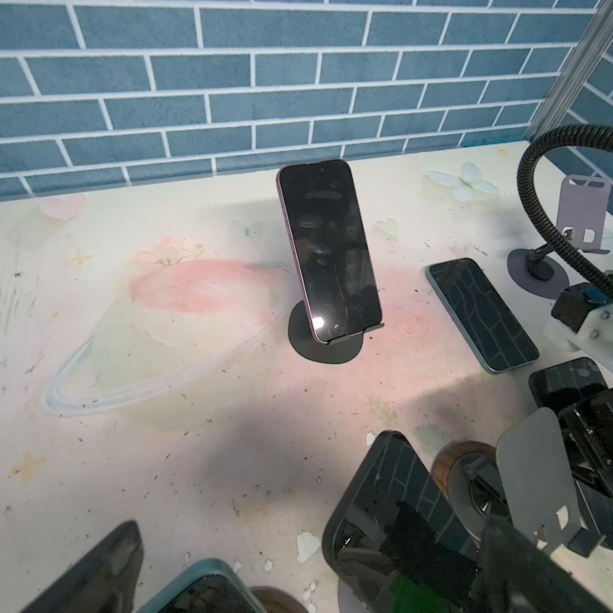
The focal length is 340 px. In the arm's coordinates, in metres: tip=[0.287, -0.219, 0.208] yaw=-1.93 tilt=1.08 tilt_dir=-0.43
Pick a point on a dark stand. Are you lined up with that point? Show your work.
Dark stand: pixel (333, 354)
Spot straight below the gripper: (269, 574)
Error right in the picture ≈ 0.057 m
Error up in the picture ≈ 0.181 m
Picture right, in the arm's axes = (cos(yaw), sin(yaw)) = (cos(-1.93), sin(-1.93)) = (-0.352, -0.936)
Picture up, in the arm's axes = (-sin(yaw), cos(yaw)) = (0.936, -0.352)
Move = error right * picture right + error up * picture up = 0.057 * (-0.352, -0.936) + 0.181 * (0.936, -0.352) = (0.149, -0.117) m
Goal = tip + move = (0.287, -0.219) + (0.149, -0.117) = (0.436, -0.336) m
Length of the move = sqrt(0.149^2 + (-0.117)^2) = 0.189 m
Lined up (within 0.02 m)? 0.189 >= 0.02, so no
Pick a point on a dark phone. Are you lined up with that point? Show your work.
Dark phone: pixel (398, 547)
Spot straight below the gripper: (269, 574)
Error right in the picture ≈ 0.060 m
Error up in the picture ≈ 0.005 m
Picture right, in the arm's axes = (cos(yaw), sin(yaw)) = (cos(-1.93), sin(-1.93)) = (-0.352, -0.936)
Picture up, in the arm's axes = (-sin(yaw), cos(yaw)) = (0.936, -0.352)
Move = error right * picture right + error up * picture up = 0.060 * (-0.352, -0.936) + 0.005 * (0.936, -0.352) = (-0.016, -0.058) m
Goal = tip + move = (0.287, -0.219) + (-0.016, -0.058) = (0.271, -0.277) m
Length of the move = sqrt((-0.016)^2 + (-0.058)^2) = 0.060 m
Lined up (within 0.02 m)? 0.060 >= 0.02, so no
